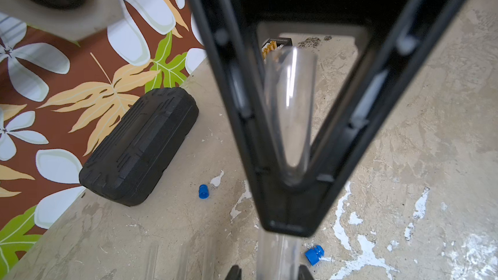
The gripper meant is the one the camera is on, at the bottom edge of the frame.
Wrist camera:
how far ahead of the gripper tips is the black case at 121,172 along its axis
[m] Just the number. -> 0.228
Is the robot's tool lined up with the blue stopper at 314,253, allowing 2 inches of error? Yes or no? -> No
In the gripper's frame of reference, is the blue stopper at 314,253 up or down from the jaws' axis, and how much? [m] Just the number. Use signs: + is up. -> -0.100
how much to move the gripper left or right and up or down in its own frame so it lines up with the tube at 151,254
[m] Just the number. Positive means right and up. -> -0.182, -0.166
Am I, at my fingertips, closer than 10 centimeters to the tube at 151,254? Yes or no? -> No
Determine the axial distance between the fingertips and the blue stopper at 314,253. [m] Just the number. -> 0.098
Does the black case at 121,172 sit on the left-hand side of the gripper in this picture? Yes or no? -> Yes
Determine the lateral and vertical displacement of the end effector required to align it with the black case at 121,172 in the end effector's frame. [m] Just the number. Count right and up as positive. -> -0.248, -0.070
